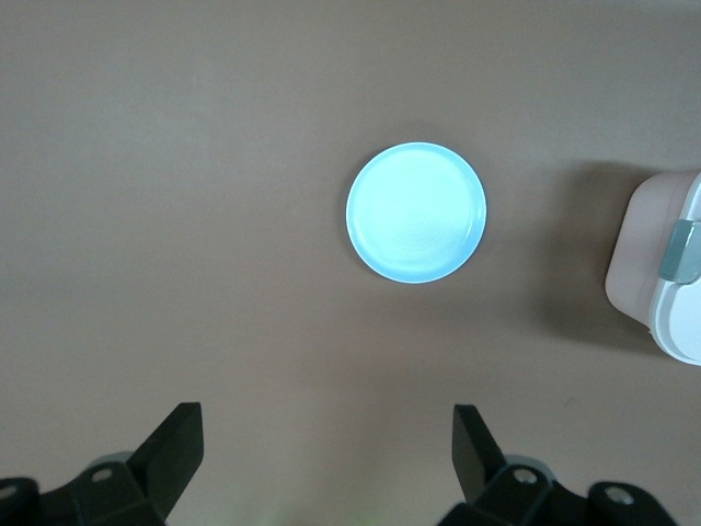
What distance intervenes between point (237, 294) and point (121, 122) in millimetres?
270

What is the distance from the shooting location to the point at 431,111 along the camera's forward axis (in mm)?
553

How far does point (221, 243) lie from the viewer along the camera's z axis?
0.581m

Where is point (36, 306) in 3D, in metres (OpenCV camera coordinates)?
(-0.447, 0.054, 0.593)

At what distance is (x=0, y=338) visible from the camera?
1.970 ft

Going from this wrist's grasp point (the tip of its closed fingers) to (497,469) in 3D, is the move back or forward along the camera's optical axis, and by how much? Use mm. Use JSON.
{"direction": "back", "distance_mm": 51}

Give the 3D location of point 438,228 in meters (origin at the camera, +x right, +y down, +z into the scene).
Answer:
(0.115, -0.053, 0.578)

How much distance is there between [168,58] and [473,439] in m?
0.584

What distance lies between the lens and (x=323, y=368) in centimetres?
61.9

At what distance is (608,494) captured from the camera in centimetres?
9.7

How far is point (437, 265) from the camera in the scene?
0.582 m

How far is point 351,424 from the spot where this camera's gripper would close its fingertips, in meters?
0.504

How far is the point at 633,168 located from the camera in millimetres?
572

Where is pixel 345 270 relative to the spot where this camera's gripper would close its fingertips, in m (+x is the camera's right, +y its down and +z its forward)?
(-0.001, -0.059, 0.427)

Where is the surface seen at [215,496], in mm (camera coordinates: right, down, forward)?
(-216, 357, 656)

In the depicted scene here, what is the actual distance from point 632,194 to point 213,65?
585mm

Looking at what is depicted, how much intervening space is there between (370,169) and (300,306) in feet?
0.696

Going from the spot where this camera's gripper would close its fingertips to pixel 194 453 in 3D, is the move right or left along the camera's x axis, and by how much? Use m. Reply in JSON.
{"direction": "left", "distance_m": 0.044}

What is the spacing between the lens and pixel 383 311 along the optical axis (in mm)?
604

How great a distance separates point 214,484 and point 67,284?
1.209 ft

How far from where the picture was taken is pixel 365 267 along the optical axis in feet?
1.941

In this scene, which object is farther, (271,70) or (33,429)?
(33,429)

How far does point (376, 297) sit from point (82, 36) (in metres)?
0.503

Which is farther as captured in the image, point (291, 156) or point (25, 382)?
point (25, 382)

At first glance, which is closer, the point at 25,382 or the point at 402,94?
the point at 402,94
